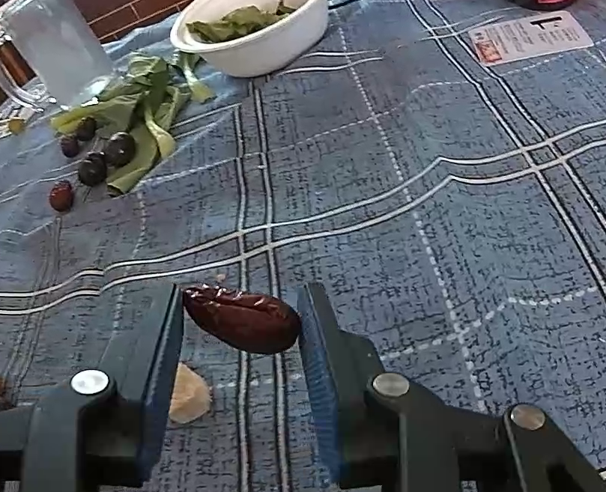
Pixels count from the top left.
Along the camera's viewing axis, the spot at pixel (472, 263) is 7.2 in out.
In this image, the depth of the spot at pixel (505, 421) is roughly 2.9 in.
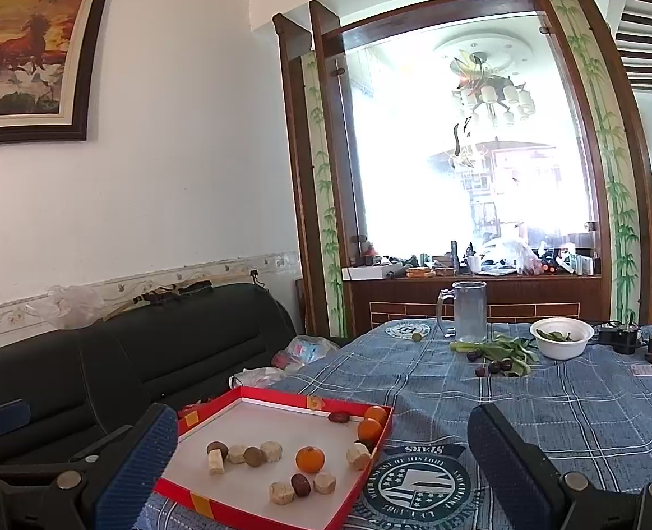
Along the camera's viewing axis, the spot at pixel (305, 177) is 73.9 in out.
In this image, the depth of the spot at pixel (249, 77) is roughly 73.5 in.
